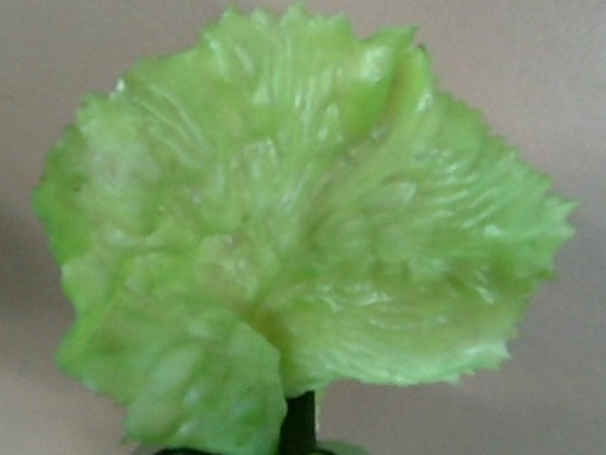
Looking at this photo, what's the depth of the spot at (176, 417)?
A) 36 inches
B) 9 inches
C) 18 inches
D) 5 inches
D

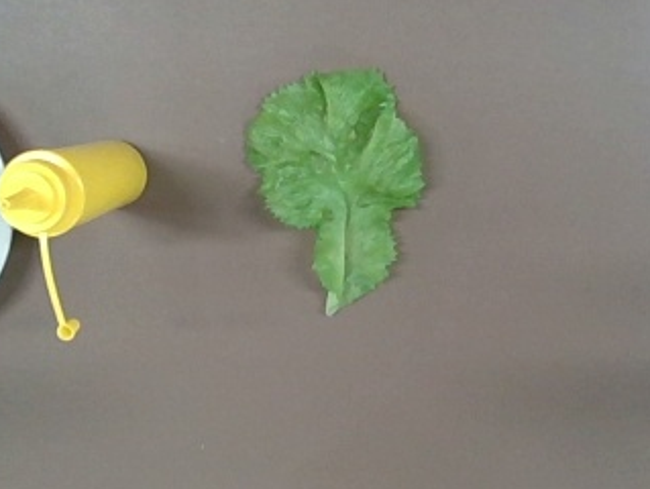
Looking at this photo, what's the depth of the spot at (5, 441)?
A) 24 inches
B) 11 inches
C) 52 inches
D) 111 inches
A

